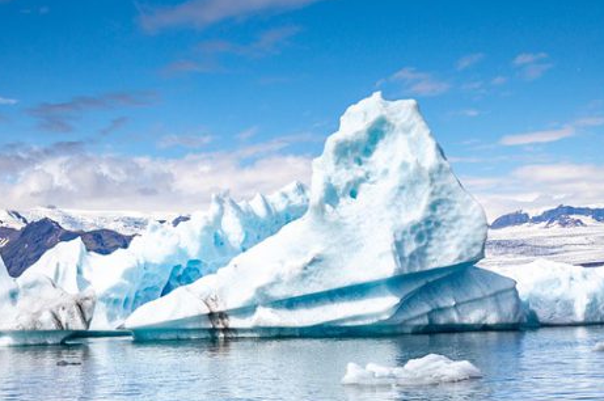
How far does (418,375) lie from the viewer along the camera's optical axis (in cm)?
1934

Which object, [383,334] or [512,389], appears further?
[383,334]

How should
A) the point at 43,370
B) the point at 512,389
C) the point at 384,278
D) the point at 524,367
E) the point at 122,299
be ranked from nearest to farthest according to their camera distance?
1. the point at 512,389
2. the point at 524,367
3. the point at 43,370
4. the point at 384,278
5. the point at 122,299

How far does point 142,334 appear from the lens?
40.4m

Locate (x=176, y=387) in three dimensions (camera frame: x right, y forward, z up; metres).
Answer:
(-2.86, 21.80, -4.24)

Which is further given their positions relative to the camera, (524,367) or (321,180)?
(321,180)

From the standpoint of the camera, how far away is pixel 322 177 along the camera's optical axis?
36.8 meters

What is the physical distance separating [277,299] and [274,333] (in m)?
2.61

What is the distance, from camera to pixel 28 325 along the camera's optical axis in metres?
38.9

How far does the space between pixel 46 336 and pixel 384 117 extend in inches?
683

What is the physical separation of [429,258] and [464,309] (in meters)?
3.38

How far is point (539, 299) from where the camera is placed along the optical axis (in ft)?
139

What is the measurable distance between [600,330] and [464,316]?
565cm

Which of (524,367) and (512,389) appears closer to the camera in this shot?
(512,389)

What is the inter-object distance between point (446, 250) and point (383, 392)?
16483 mm

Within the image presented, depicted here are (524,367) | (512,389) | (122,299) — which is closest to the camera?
(512,389)

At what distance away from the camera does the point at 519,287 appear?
4289cm

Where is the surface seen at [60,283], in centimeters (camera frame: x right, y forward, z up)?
(-1387, 5516, -479)

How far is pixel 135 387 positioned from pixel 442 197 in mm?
16438

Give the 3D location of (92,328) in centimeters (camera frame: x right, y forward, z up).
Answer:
(-1101, 5037, -671)

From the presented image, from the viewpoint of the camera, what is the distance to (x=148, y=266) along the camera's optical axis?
1978 inches

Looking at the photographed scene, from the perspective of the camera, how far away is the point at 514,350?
92.4 ft

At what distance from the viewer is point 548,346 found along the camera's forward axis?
29.5m
